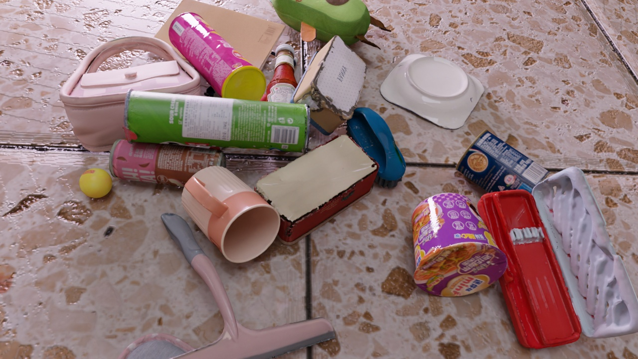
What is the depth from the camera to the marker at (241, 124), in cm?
72.5
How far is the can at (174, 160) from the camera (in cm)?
63.5
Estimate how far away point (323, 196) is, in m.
0.593
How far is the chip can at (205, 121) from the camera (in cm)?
61.8
